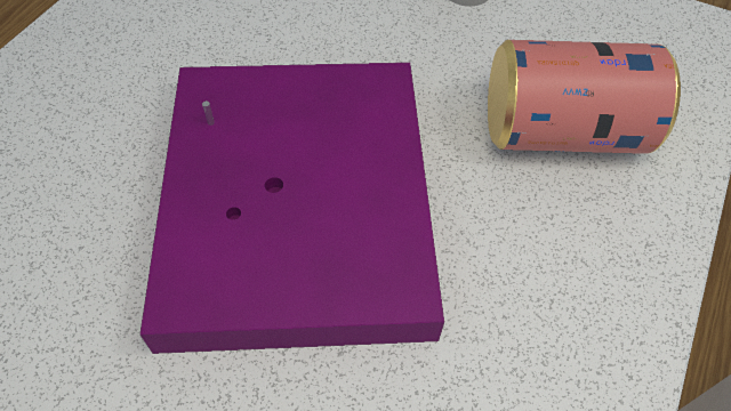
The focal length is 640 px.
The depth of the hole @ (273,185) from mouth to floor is 1.1 centimetres.
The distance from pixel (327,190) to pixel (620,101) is 19.3 centimetres.
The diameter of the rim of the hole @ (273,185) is 1.2 centimetres.
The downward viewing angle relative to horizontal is 56 degrees.
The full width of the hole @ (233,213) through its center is 0.9 centimetres.
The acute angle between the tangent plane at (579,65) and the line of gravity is 79 degrees.
